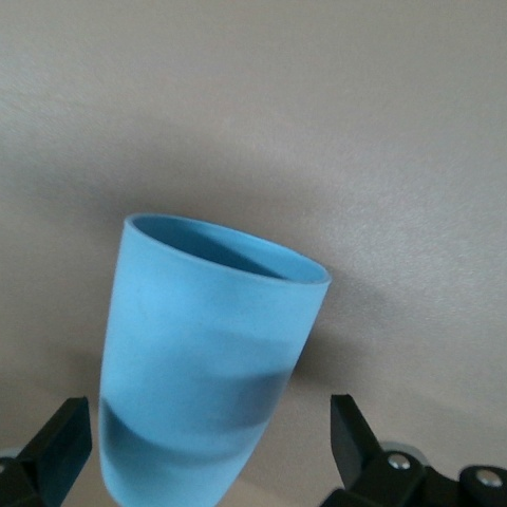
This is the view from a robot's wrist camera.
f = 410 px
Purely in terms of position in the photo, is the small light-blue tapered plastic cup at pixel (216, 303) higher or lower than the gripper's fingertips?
higher

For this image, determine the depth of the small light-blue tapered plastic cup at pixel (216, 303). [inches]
approximately 4.8 inches

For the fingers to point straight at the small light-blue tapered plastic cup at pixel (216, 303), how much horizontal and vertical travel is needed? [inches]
0.2 inches right; 2.0 inches up

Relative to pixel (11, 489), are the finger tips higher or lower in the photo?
higher

